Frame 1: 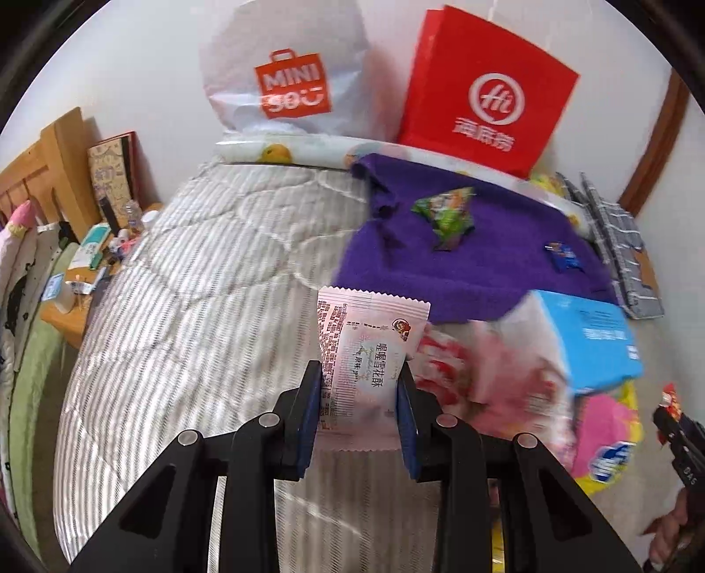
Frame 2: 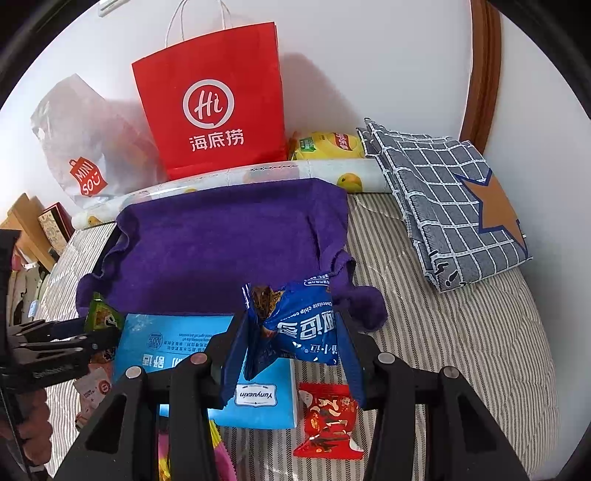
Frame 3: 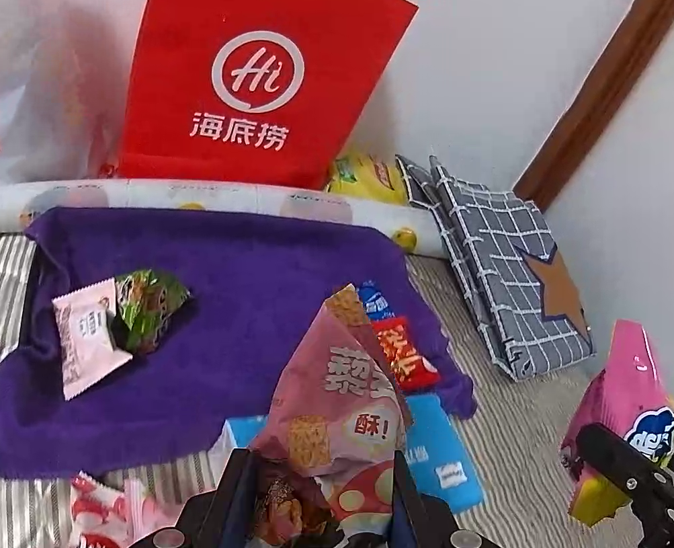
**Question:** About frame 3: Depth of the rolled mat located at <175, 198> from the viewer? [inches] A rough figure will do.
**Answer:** Roughly 14 inches.

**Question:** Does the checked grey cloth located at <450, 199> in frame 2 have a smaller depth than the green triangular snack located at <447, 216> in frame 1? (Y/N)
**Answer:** N.

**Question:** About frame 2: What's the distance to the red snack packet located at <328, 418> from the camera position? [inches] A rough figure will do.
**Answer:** Roughly 6 inches.

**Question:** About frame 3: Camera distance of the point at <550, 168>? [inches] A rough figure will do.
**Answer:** Roughly 27 inches.

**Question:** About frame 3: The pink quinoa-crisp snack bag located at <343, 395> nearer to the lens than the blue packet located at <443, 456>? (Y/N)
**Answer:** Y.

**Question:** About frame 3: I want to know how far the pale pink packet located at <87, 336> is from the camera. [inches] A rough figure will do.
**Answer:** Roughly 9 inches.

